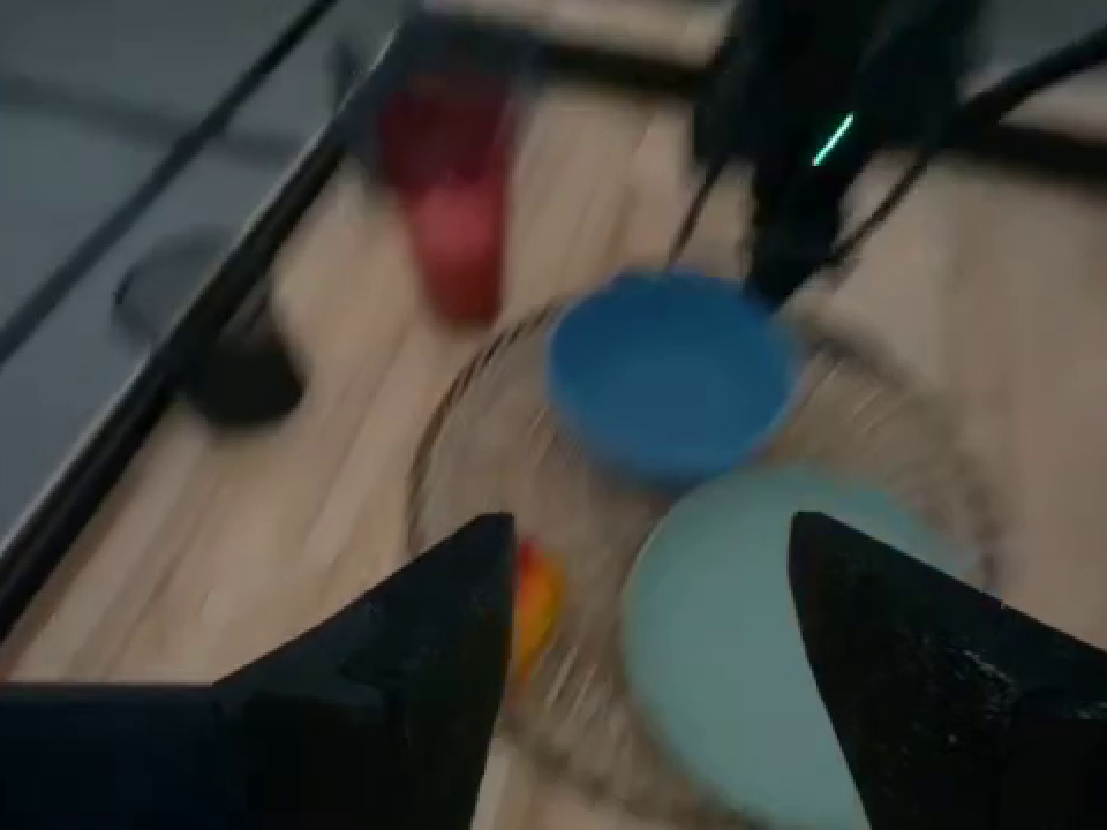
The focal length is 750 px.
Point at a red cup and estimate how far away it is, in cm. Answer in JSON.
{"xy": [448, 114], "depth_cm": 47.3}
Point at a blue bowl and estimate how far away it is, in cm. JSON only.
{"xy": [674, 360], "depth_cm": 51.6}
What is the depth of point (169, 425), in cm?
50.1
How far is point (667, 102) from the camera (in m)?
0.739
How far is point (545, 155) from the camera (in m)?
0.684
